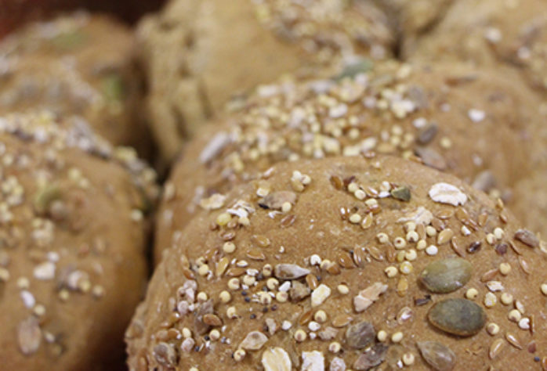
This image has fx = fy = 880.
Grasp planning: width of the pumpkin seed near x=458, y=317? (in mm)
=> roughly 7 mm
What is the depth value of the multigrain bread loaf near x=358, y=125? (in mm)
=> roughly 226 mm
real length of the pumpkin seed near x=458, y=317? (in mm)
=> roughly 11 mm
